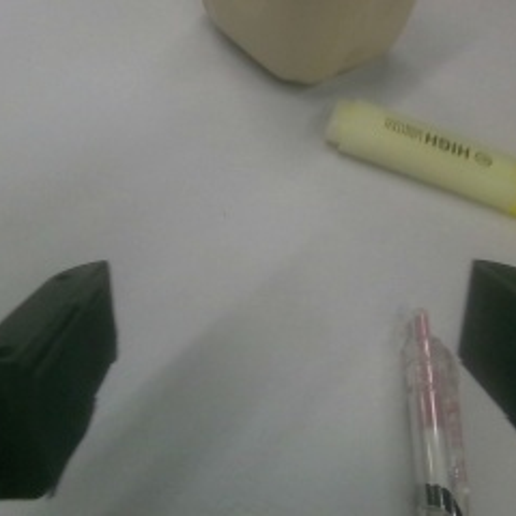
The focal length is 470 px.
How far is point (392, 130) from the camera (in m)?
0.189
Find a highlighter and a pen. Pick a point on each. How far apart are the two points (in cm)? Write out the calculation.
Highlighter: at (478, 175), depth ≈ 18.5 cm
Pen: at (435, 416), depth ≈ 14.5 cm
Offset in the image plane ≈ 8.9 cm
Depth offset = 18.5 - 14.5 = 4.0 cm
Distance = √(offset in the image plane² + depth offset²) = √(8.9² + 4.0²) = 9.8 cm
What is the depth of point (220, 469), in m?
0.129
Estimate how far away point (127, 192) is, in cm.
17.3
